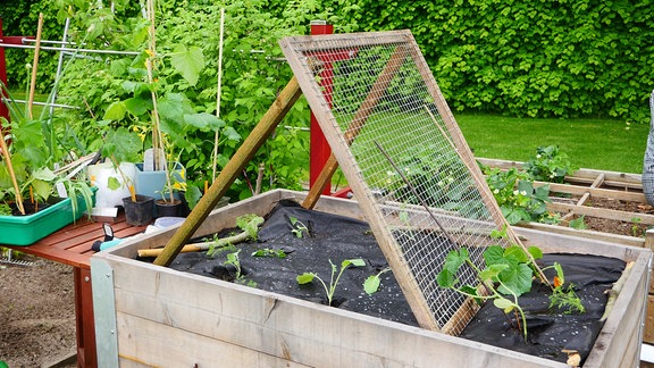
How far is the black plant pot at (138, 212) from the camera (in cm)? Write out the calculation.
Opposite edges: (123, 206), (155, 206)
Real size ~ 12.2 cm
Apparent size = 155 - 123 = 32 px
Focal length ~ 680 px
Depth = focal length * real size / apparent size = 680 * 12.2 / 32 = 259.2 cm
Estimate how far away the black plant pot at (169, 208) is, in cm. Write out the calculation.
Opposite edges: (155, 208), (180, 208)
Real size ~ 10.0 cm
Apparent size = 180 - 155 = 25 px
Depth = focal length * real size / apparent size = 680 * 10.0 / 25 = 272.0 cm
